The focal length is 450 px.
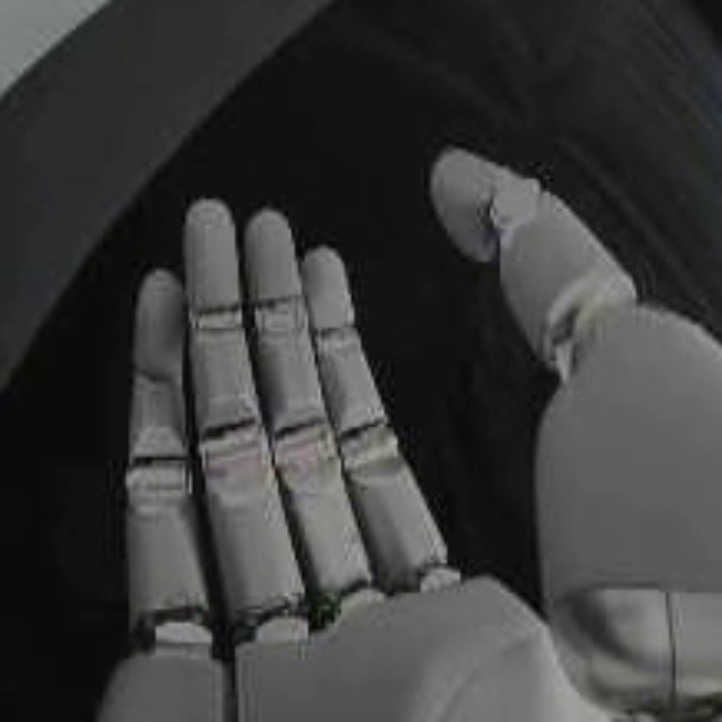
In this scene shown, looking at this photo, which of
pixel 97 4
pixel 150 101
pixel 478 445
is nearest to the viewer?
pixel 97 4

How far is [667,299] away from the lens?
2.774ft

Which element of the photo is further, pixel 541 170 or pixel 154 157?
pixel 541 170

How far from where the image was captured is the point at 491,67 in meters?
0.846

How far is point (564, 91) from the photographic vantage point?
923 mm

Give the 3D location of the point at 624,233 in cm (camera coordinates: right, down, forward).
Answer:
(58.9, -23.1, 85.8)

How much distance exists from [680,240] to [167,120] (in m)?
1.202

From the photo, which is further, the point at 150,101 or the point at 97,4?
the point at 150,101

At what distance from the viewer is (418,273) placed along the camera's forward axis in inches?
25.37

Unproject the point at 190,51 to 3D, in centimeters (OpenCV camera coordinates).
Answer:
(-9.9, -13.0, 21.2)

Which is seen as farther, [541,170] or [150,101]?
[541,170]

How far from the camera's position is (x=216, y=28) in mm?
219

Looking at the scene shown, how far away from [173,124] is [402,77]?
0.597 metres

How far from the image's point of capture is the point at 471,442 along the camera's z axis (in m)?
0.597

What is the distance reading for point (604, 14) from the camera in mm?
1146

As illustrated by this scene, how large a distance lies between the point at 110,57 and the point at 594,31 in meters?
1.429

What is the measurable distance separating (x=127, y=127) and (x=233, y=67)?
9.9cm

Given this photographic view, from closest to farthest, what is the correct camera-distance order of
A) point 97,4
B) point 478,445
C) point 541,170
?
point 97,4, point 478,445, point 541,170

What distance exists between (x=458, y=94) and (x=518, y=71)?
0.220m

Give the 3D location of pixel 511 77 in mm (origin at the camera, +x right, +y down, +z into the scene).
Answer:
(320, -509, 860)

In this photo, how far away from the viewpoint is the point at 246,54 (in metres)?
0.276

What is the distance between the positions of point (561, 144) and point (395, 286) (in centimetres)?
53.9

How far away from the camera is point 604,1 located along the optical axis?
1.174m
